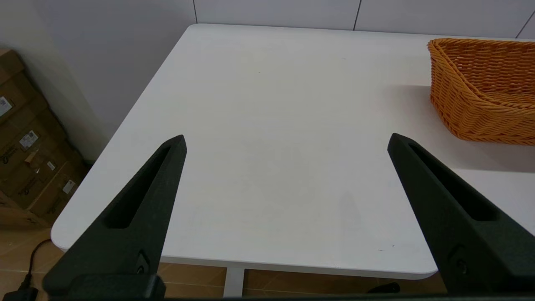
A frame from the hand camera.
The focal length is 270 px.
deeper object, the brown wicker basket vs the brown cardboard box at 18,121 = brown cardboard box
